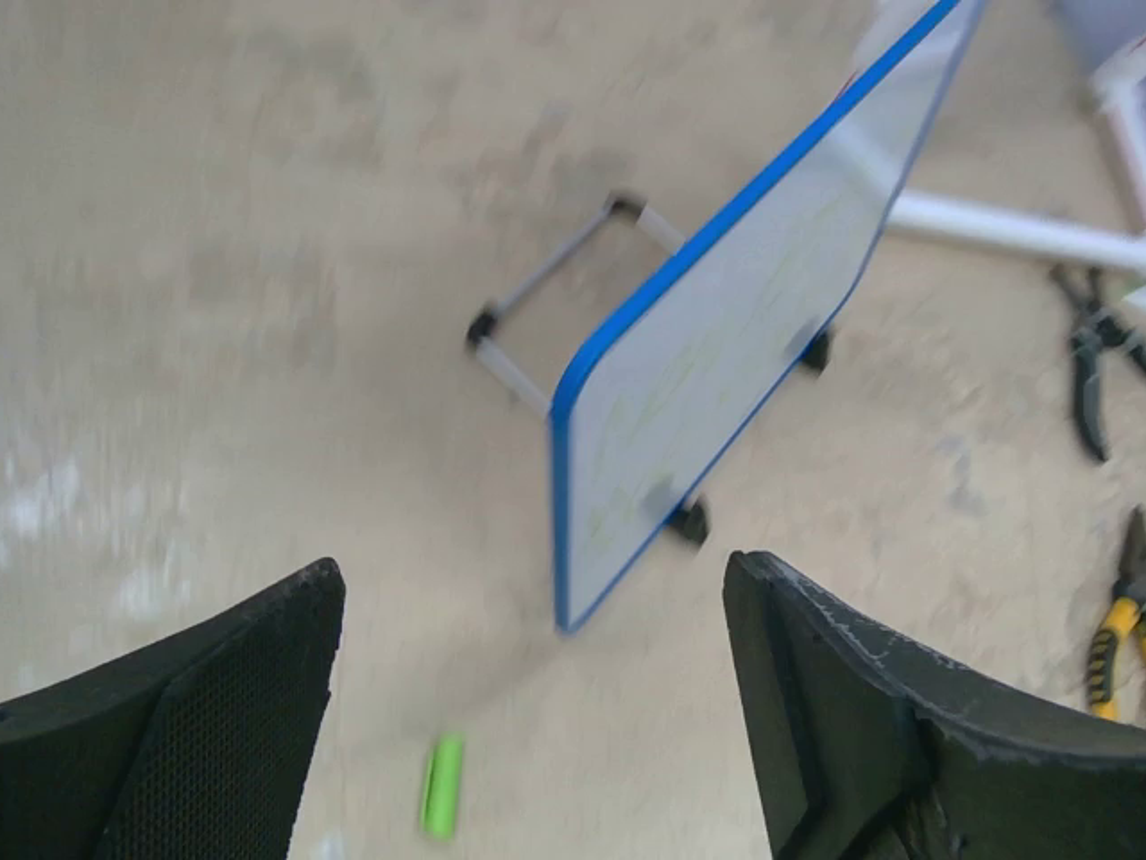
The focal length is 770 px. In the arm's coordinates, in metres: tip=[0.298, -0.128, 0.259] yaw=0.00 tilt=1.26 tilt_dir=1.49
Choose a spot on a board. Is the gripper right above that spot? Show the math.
Board: pixel (690, 353)
Spot straight below the gripper: (426, 683)
Offset right in the image ≈ 0.068 m
Offset up in the image ≈ 0.099 m
Image right, in the arm's axes = (cos(yaw), sin(yaw)) = (cos(0.00), sin(0.00)) = (1.000, 0.000)
Image up, in the arm's axes = (-sin(yaw), cos(yaw)) = (0.000, 1.000)
Move = offset right * image right + offset up * image up = 0.068 * (1.000, 0.000) + 0.099 * (0.000, 1.000) = (0.068, 0.099) m
New position = tip + move = (0.298, -0.128) + (0.068, 0.099) = (0.366, -0.029) m
Length of the move = sqrt(0.068^2 + 0.099^2) = 0.120 m
Lined up (within 0.02 m)? 0.120 >= 0.02, so no
